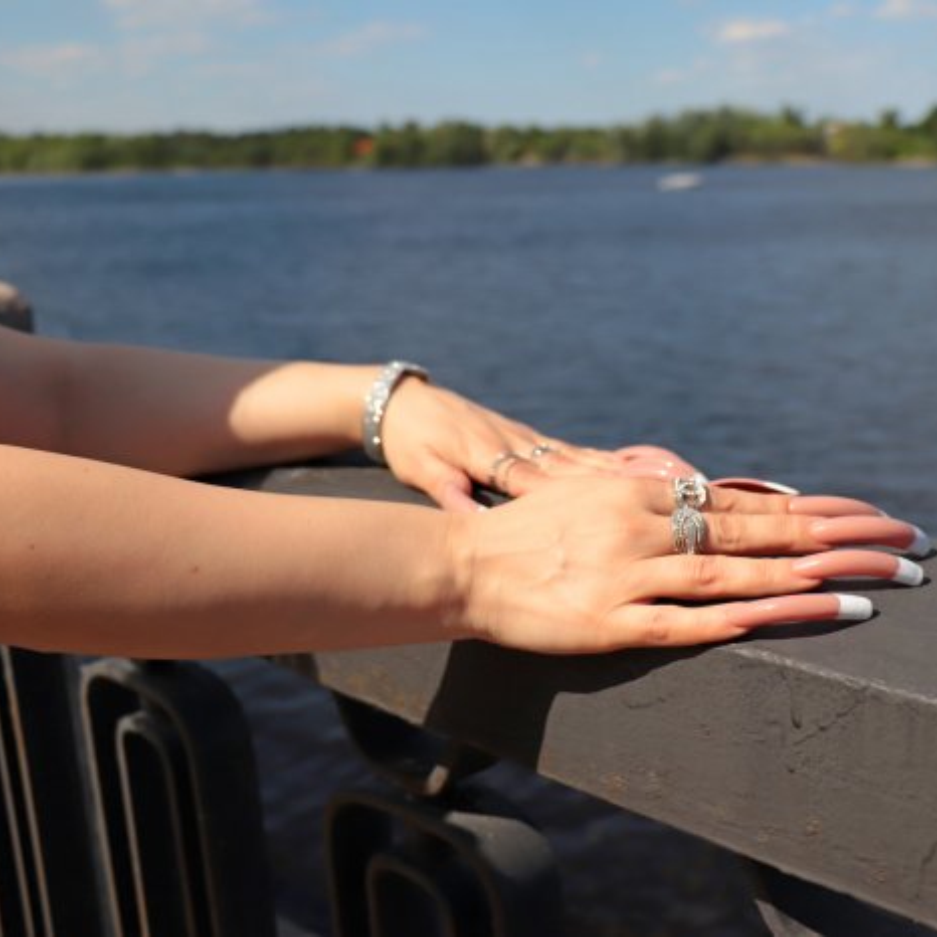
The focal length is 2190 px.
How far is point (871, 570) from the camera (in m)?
0.81
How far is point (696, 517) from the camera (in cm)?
82.4
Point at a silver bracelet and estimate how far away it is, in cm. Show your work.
Position in the image: (381, 405)
Opposite edges: (366, 457), (401, 362)
Span in the image = sqrt((401 - 366)^2 + (457 - 362)^2) = 101 px
Actual span ≈ 4.8 cm
Distance from the camera = focal length * actual span / span in the image = 2190 * 4.8 / 101 = 104.1 cm
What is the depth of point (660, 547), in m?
0.82
